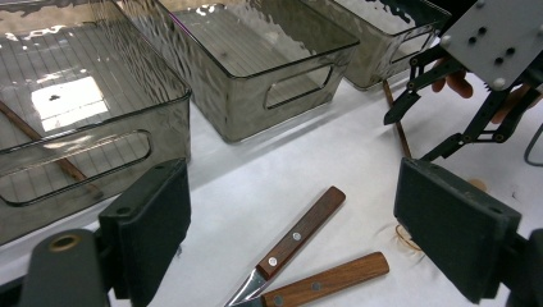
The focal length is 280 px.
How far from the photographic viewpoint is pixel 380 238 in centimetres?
22.7

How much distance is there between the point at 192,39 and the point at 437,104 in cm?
31.9

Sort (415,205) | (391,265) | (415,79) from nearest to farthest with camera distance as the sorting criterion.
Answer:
(415,205)
(391,265)
(415,79)

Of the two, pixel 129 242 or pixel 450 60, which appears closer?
pixel 129 242

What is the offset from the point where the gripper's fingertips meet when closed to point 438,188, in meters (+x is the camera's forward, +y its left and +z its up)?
(-0.036, -0.038, -0.002)

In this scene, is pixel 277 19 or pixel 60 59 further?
pixel 277 19

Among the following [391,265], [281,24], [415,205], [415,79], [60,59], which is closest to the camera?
[415,205]

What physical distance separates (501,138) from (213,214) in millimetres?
256

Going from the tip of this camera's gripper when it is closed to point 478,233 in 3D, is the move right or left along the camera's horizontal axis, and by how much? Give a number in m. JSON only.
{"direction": "right", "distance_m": 0.040}

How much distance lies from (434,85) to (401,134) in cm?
6.0

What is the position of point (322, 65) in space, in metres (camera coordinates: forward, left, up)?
(0.259, -0.047, 0.082)

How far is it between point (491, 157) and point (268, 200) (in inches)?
10.66

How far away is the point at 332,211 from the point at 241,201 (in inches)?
2.95

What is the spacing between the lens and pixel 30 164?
0.479 feet

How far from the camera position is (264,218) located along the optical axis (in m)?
0.222

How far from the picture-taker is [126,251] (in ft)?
0.205

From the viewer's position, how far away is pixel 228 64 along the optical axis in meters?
0.338

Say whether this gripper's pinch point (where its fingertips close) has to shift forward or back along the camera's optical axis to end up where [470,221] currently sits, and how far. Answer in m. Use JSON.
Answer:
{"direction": "back", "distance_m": 0.045}

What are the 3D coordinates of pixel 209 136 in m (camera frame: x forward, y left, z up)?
(0.266, 0.059, 0.017)

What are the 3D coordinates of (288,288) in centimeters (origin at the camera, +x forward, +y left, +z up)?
(18.2, -1.1, -8.8)

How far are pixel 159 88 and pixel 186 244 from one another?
0.131 metres

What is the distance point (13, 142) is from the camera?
0.724ft

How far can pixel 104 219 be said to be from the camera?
0.205ft

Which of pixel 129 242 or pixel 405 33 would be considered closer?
pixel 129 242

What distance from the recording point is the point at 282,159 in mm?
263

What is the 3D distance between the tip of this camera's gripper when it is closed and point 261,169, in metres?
0.140

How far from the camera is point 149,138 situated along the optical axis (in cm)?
18.8
